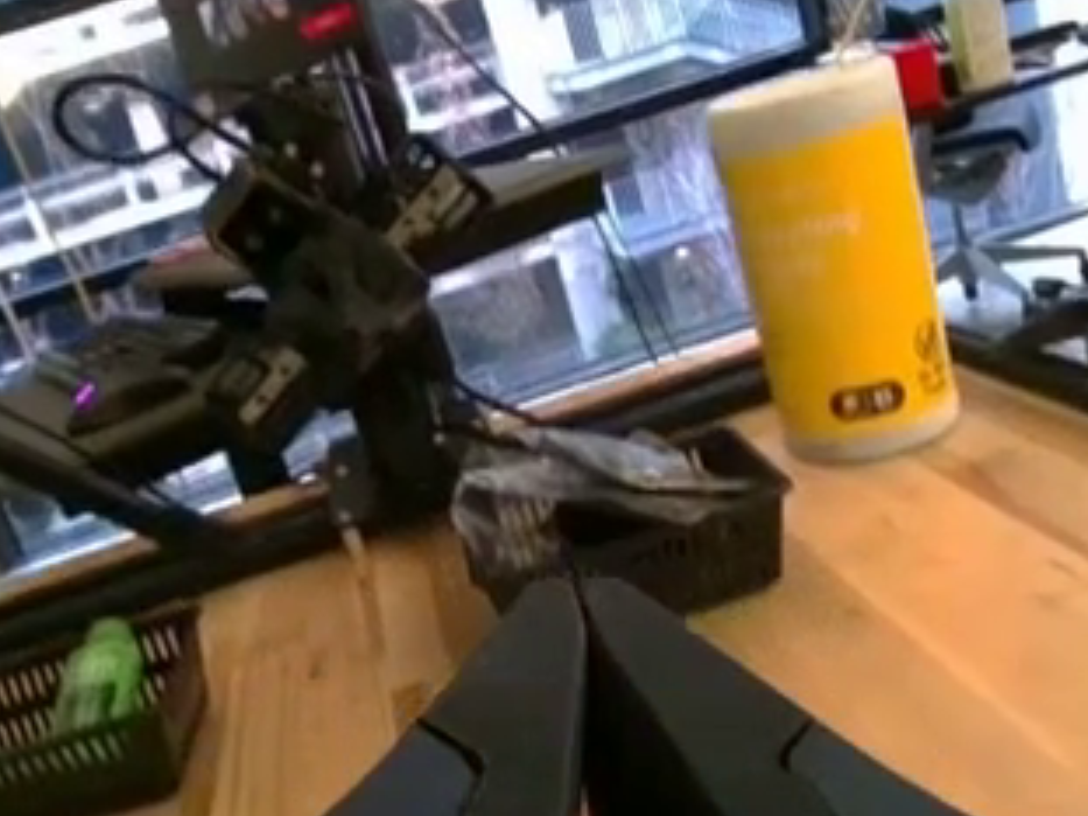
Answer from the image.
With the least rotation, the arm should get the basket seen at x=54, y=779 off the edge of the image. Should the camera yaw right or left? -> right
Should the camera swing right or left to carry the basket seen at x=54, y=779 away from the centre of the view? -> right
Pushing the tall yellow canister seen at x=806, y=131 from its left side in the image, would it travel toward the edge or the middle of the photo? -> the edge
